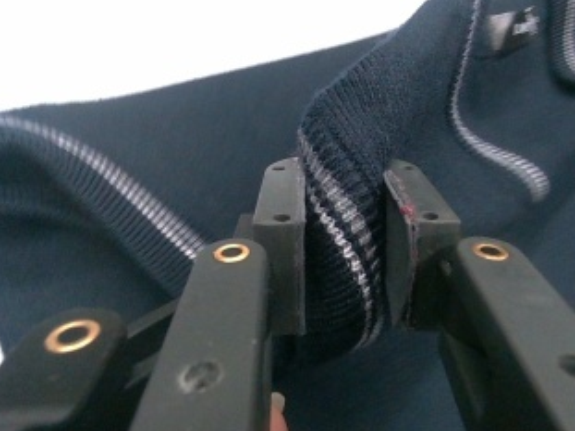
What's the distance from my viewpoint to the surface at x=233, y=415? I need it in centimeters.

4.7 centimeters

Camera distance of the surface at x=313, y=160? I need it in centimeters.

10.8 centimeters

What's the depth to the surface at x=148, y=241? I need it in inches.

5.2 inches

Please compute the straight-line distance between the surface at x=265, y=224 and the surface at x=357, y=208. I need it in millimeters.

31 millimeters

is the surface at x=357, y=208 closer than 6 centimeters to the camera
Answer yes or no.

No

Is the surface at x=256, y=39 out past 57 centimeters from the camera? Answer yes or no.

No

